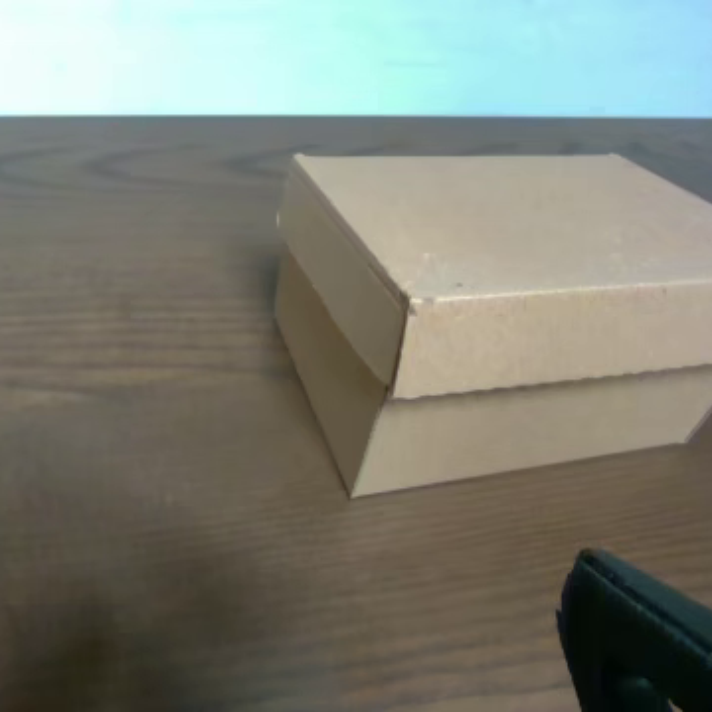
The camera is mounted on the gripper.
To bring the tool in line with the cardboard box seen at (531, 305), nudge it right.
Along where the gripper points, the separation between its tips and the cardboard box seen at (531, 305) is 142 mm.
